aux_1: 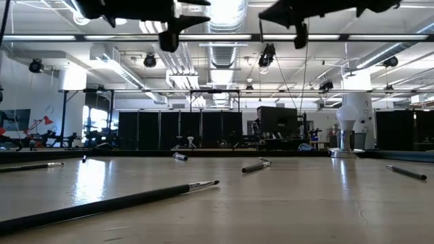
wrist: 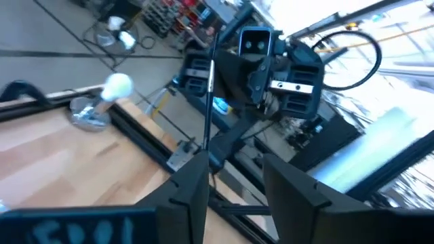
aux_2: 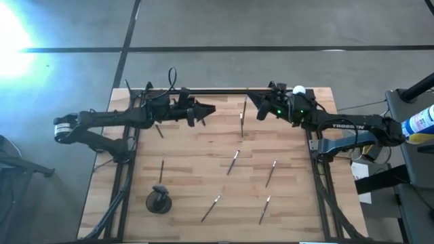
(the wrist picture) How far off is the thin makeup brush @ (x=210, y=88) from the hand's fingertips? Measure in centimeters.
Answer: 16
